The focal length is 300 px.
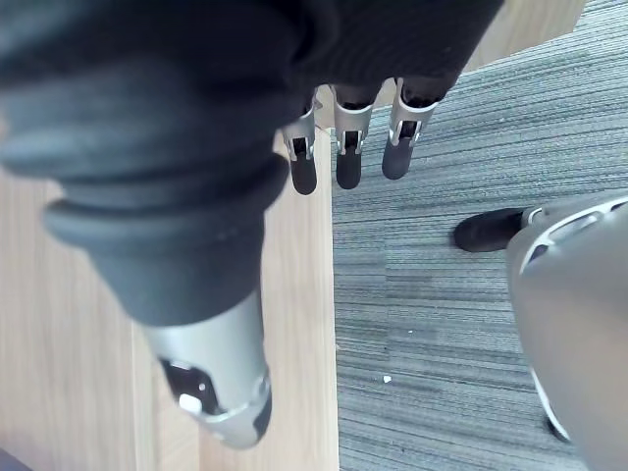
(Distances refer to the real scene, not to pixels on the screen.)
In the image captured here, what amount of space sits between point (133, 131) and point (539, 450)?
2.376 ft

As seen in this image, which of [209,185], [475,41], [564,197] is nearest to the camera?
[209,185]

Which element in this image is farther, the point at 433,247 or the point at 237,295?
the point at 433,247

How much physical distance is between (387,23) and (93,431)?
373mm

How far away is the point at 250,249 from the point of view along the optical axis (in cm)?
6.3

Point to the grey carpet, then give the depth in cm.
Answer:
(442, 324), 57.1 cm

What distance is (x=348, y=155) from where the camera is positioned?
0.580 feet

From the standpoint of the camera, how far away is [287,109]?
0.198 ft

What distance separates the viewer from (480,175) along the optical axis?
1.785 feet

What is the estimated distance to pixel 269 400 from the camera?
0.095m

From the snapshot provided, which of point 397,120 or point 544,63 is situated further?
point 544,63

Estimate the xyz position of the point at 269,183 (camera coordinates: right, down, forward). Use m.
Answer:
(-0.007, -0.013, 0.060)

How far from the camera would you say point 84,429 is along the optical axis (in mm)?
280

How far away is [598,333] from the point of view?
6.35 inches

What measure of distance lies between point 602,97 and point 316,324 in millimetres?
626

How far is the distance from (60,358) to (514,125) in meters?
0.730

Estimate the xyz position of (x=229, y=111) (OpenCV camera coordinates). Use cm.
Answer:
(-1.2, -2.1, 4.5)

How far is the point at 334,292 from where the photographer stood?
66.4cm
